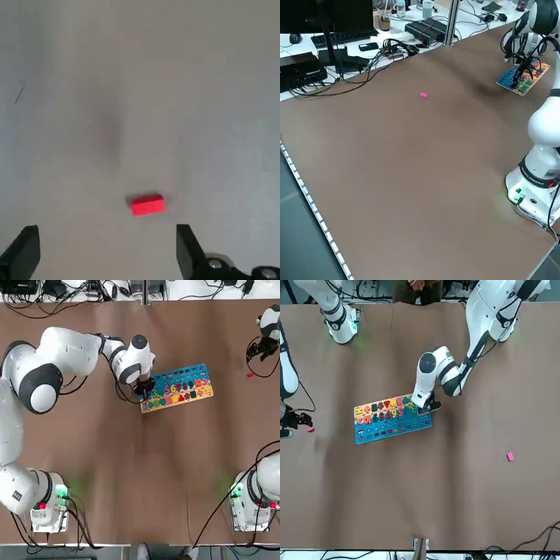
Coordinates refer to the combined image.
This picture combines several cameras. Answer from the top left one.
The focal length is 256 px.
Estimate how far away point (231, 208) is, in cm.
24.2
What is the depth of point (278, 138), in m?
0.229
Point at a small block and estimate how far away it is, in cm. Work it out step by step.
Position in the image: (149, 205)
Edges: (130, 208), (164, 202)
Size in the image = sqrt((164 - 130)**2 + (208 - 202)**2) = 35 px
Actual size ~ 3.3 cm
Depth = focal length * actual size / size in the image = 256 * 3.3 / 35 = 24.1 cm
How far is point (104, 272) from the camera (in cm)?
26.3
